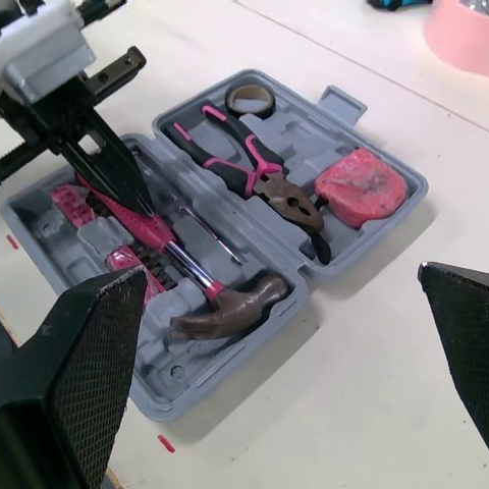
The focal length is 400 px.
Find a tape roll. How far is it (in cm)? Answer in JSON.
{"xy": [254, 99], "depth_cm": 36.0}
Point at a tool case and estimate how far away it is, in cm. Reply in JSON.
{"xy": [177, 371], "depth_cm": 22.2}
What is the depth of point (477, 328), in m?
0.08
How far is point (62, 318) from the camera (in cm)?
6.8
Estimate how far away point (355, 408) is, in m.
0.22
